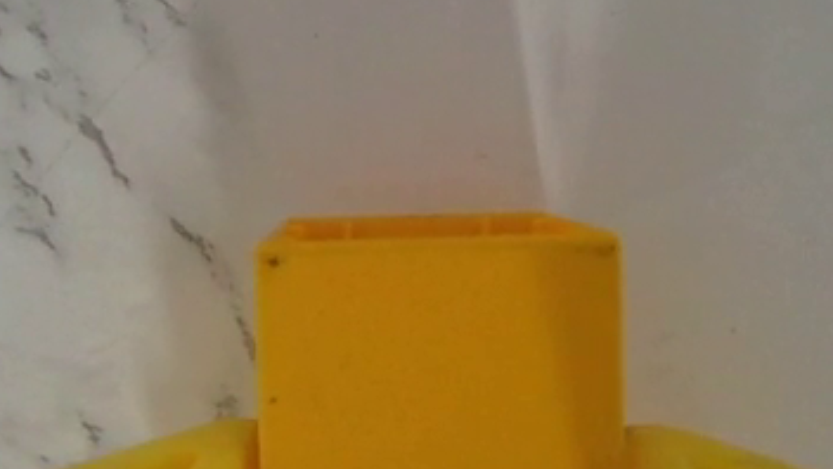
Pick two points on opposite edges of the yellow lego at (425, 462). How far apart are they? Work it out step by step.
Actual size: about 3.3 cm
Edges: (258, 465), (625, 460)
Size in pixels = sqrt((625 - 258)^2 + (465 - 460)^2) = 367 px
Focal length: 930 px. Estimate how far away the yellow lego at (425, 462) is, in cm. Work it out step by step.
Distance = focal length * actual size / size in pixels = 930 * 3.3 / 367 = 8.4 cm
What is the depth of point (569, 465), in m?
0.083
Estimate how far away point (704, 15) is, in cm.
11.3
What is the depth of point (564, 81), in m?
0.112
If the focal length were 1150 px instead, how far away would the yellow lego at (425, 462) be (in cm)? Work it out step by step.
Distance = focal length * actual size / size in pixels = 1150 * 3.3 / 367 = 10.3 cm
